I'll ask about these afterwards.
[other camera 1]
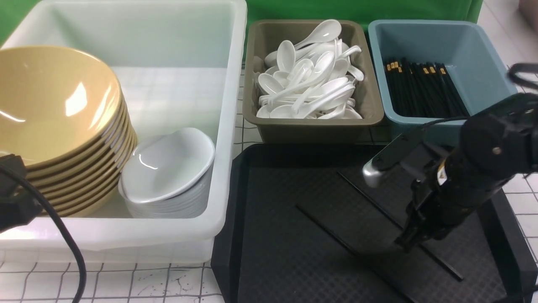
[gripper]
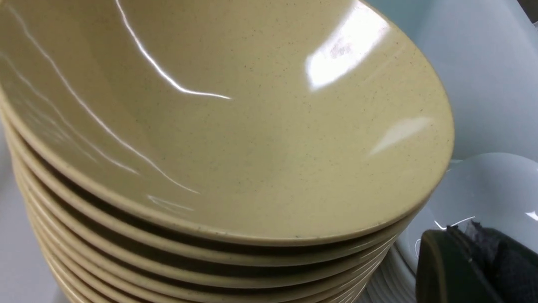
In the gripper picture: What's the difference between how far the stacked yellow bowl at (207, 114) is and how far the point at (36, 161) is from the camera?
About 0.134 m.
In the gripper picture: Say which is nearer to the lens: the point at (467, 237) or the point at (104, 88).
The point at (467, 237).
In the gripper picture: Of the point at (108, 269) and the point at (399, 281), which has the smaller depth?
The point at (108, 269).
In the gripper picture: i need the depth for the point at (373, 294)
About 0.290 m.
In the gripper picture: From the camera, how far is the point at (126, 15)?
About 0.269 m.
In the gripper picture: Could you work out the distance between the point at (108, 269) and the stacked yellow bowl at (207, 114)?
About 0.145 m.
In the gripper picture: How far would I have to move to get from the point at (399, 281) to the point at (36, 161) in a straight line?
About 0.202 m.
